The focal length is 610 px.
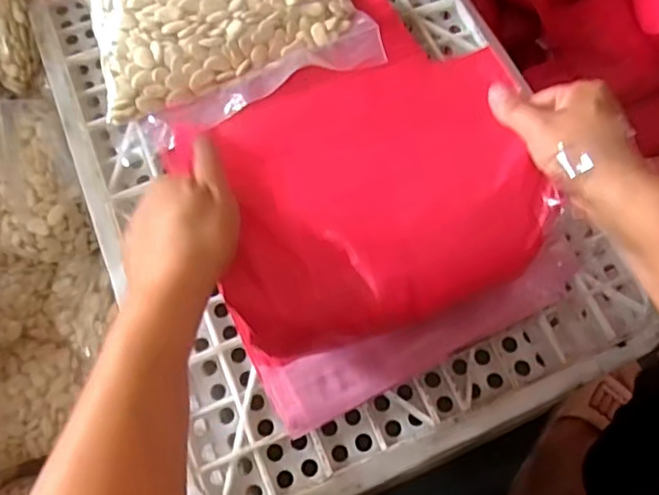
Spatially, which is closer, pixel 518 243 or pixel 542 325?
pixel 518 243

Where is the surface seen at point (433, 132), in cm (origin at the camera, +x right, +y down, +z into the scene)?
(7.0, -7.8, 41.0)

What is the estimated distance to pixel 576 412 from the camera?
0.702 meters

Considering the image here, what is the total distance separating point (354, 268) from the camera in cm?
38.7

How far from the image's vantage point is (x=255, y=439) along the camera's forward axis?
0.460 m

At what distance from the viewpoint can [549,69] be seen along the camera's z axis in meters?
0.814

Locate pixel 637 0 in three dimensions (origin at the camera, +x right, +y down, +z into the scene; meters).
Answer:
(0.395, -0.316, 0.768)

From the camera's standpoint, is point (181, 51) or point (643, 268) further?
point (181, 51)

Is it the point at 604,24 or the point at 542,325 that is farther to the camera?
the point at 604,24

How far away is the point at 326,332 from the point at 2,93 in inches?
19.15

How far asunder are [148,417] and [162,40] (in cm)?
37.0

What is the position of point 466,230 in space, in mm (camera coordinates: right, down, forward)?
(90, -11, 396)

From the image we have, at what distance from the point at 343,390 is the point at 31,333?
0.399 metres

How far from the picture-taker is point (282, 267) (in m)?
0.383

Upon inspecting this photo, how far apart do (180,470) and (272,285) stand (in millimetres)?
120

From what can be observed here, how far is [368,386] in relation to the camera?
1.500ft

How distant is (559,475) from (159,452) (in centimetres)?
51.2

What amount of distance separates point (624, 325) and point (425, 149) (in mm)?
223

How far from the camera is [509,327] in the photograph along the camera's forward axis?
47.6 centimetres

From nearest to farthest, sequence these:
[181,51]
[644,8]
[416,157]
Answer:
[416,157], [181,51], [644,8]

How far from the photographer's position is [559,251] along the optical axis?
495 millimetres

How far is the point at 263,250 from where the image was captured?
1.256 feet

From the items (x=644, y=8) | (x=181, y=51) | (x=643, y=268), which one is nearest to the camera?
(x=643, y=268)
